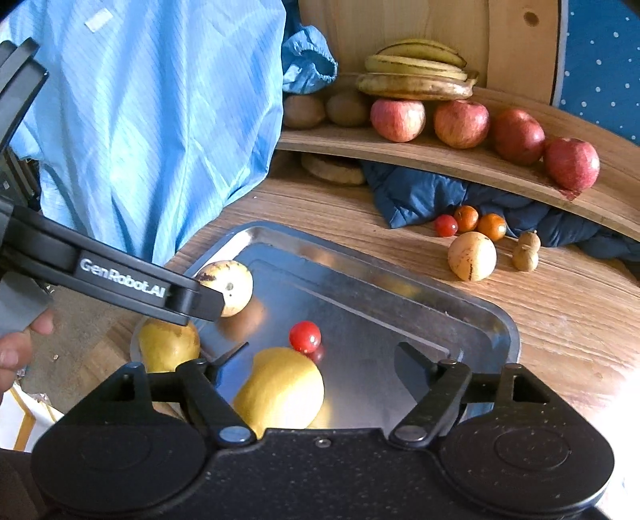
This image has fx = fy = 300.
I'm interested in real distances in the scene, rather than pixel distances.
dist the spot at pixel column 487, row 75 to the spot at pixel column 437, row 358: 338 mm.
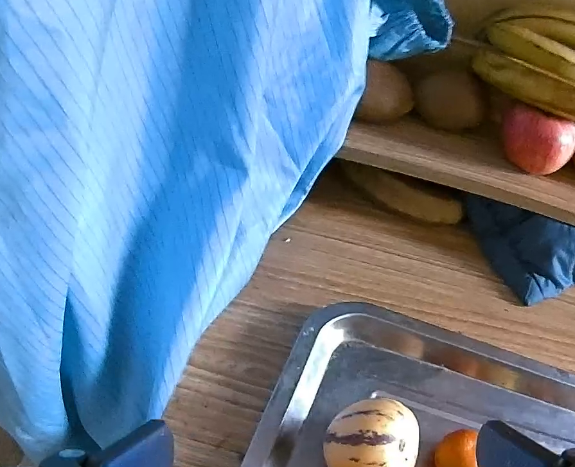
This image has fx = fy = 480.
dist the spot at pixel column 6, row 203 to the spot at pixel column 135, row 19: 88 mm.
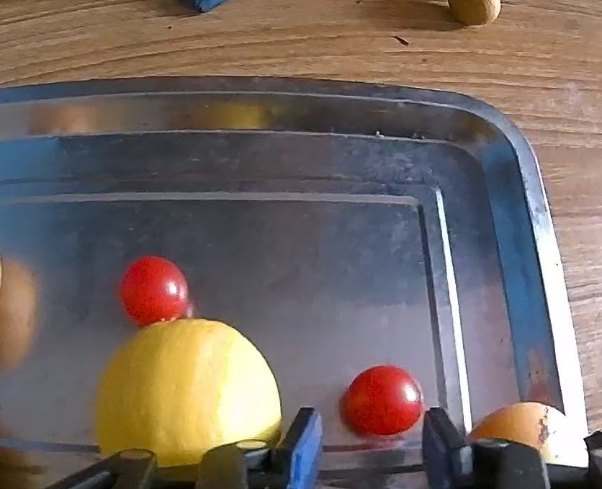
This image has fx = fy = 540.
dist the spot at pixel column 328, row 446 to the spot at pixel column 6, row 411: 121 mm.
